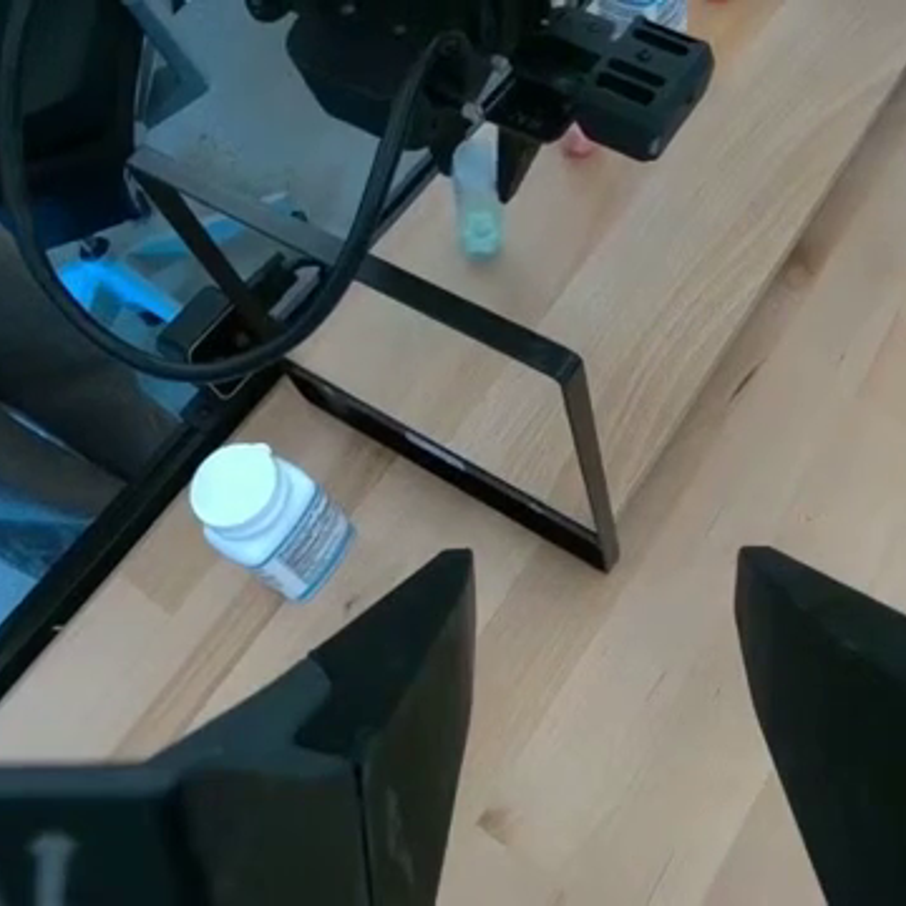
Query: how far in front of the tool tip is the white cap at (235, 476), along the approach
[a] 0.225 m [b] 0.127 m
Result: a
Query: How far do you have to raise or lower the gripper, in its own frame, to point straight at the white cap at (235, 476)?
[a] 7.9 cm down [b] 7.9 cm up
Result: a
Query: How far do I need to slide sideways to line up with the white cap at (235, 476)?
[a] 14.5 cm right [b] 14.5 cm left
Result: b
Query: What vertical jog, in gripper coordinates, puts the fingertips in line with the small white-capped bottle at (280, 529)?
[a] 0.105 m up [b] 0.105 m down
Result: b
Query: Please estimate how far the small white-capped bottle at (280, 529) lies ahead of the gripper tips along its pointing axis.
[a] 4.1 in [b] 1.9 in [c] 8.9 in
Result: c
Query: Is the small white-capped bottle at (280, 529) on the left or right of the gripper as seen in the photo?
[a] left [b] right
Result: a
